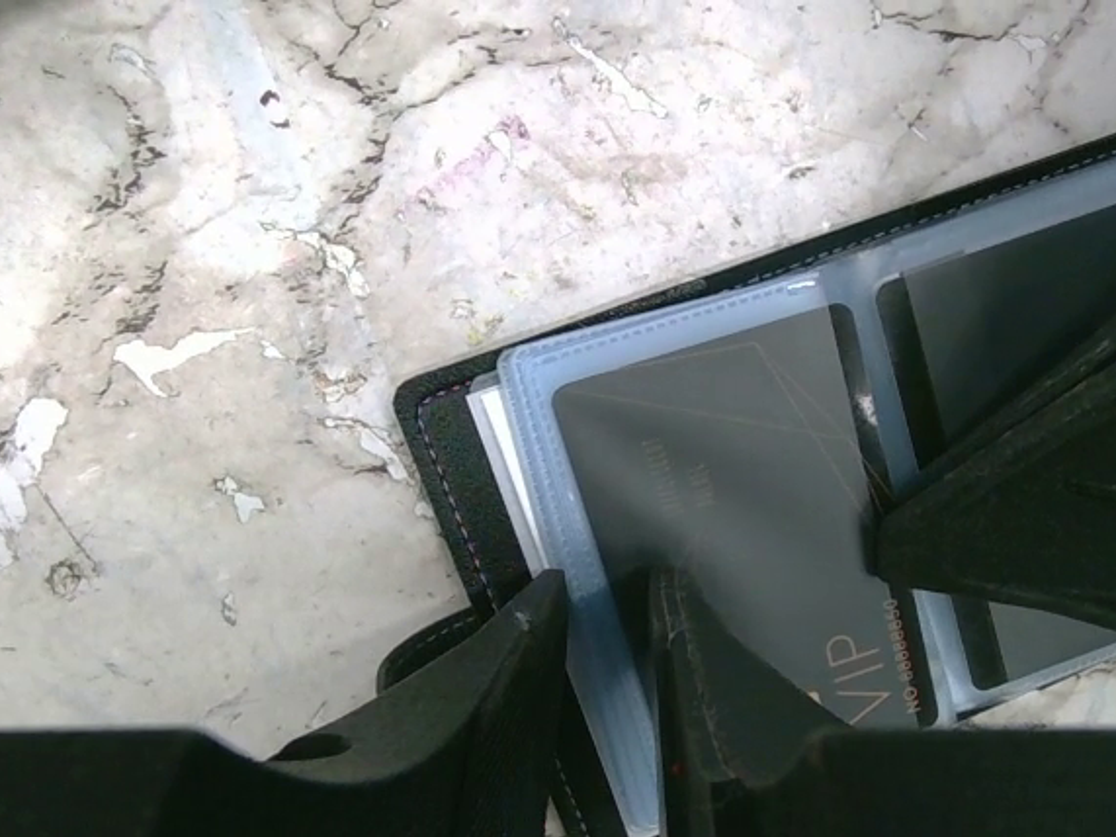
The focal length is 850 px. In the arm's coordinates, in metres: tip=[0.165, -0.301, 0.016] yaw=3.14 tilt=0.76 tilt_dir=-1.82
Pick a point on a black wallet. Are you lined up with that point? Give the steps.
Black wallet: pixel (430, 401)
Spot straight below the gripper: (605, 582)
Gap right in the image ~ -0.029 m
Gap up in the image ~ 0.033 m
Image right, in the arm's axes = (cos(yaw), sin(yaw)) = (cos(3.14), sin(3.14)) = (-1.000, 0.002)
Image up, in the arm's axes = (-sin(yaw), cos(yaw)) = (-0.002, -1.000)
Move = gap right * image right + gap up * image up = -0.029 * (-1.000, 0.002) + 0.033 * (-0.002, -1.000) = (0.029, -0.033) m
New position = tip + move = (0.165, -0.301) + (0.029, -0.033) = (0.194, -0.334) m
Length of the move = sqrt(0.029**2 + (-0.033)**2) = 0.044 m
Lined up (within 0.02 m)? 0.044 >= 0.02, so no
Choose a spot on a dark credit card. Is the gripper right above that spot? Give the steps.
Dark credit card: pixel (729, 487)
Spot straight below the gripper: (605, 582)
Gap right in the image ~ 0.023 m
Gap up in the image ~ 0.017 m
Image right, in the arm's axes = (cos(yaw), sin(yaw)) = (cos(3.14), sin(3.14)) = (-1.000, 0.002)
Image up, in the arm's axes = (-sin(yaw), cos(yaw)) = (-0.002, -1.000)
Move = gap right * image right + gap up * image up = 0.023 * (-1.000, 0.002) + 0.017 * (-0.002, -1.000) = (-0.023, -0.017) m
New position = tip + move = (0.165, -0.301) + (-0.023, -0.017) = (0.142, -0.318) m
Length of the move = sqrt((-0.023)**2 + (-0.017)**2) = 0.029 m
Lined up (within 0.02 m)? 0.029 >= 0.02, so no
